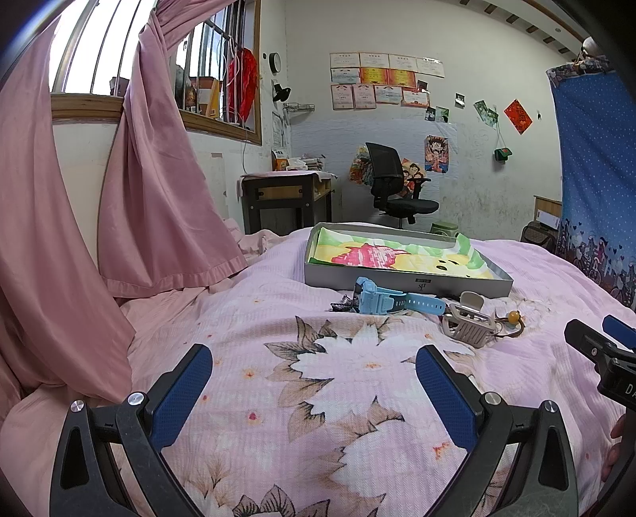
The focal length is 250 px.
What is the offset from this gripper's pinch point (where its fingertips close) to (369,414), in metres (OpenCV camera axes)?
(0.037, 0.056, 0.010)

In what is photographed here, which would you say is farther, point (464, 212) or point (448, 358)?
point (464, 212)

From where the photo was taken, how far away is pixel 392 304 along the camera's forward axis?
0.256 metres

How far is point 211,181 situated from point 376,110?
1.827 meters

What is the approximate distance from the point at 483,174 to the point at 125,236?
109.39 inches

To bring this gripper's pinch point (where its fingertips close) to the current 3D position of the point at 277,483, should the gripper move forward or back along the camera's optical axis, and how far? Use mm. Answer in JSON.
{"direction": "back", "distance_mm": 20}

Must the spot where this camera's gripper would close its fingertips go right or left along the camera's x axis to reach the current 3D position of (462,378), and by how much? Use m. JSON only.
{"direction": "right", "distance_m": 0.057}

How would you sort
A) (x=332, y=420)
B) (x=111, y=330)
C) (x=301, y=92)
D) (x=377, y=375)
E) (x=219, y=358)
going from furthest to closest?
(x=301, y=92), (x=111, y=330), (x=219, y=358), (x=377, y=375), (x=332, y=420)

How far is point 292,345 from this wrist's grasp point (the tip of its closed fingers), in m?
0.083

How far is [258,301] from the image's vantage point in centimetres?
28.3

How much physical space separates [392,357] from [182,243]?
566mm

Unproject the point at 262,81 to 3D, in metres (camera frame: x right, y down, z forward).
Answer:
(-0.363, -1.362, 1.279)

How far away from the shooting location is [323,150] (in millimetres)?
2112

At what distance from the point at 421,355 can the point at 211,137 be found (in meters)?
1.113

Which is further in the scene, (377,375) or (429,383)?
(377,375)

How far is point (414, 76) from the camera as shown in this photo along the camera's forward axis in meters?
1.641

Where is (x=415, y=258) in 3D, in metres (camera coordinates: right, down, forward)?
(0.202, -0.036, 0.458)

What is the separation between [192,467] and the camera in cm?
11.4

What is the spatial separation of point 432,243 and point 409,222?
149.1cm

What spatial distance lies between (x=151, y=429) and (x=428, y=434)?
0.489 feet

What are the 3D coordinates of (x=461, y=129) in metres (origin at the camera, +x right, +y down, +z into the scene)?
(1.454, -1.453, 1.771)

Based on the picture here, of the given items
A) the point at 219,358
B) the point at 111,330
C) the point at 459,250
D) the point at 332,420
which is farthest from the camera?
the point at 459,250

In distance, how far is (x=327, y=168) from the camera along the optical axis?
217.6cm

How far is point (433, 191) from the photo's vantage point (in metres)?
2.085

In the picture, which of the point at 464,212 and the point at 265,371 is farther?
the point at 464,212

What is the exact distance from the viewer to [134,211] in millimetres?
458

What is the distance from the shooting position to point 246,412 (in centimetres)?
15.5
